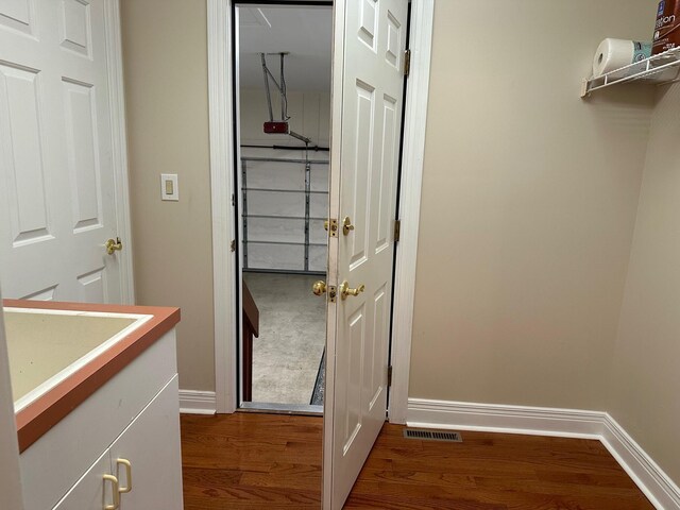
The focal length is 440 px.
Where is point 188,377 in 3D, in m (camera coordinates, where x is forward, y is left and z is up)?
(2.29, 0.78, -0.63)

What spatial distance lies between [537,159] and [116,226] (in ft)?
6.30

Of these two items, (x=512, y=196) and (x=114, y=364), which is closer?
(x=114, y=364)

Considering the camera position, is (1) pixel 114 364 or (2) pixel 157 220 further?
(2) pixel 157 220

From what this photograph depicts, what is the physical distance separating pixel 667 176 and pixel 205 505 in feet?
7.33

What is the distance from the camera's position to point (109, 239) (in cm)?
198

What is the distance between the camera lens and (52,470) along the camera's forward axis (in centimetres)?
72

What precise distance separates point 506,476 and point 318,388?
163 centimetres

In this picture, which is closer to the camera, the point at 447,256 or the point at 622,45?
the point at 622,45

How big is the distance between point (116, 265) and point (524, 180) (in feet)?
6.23

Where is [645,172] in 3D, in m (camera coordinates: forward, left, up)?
(1.93, -1.33, 0.36)

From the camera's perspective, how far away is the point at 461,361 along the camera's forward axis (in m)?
2.18

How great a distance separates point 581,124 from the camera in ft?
6.32

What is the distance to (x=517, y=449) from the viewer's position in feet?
6.84

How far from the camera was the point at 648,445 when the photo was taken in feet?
6.04

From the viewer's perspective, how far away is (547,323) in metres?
2.11

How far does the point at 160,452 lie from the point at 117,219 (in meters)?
1.27

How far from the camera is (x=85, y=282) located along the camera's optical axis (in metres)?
1.83

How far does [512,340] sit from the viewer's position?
7.01 ft

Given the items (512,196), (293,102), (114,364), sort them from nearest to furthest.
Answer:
(114,364) → (512,196) → (293,102)

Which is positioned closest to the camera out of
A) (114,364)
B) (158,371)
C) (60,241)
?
(114,364)

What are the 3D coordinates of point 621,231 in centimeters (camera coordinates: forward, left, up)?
(200, -127, 11)

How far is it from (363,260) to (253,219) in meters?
6.09
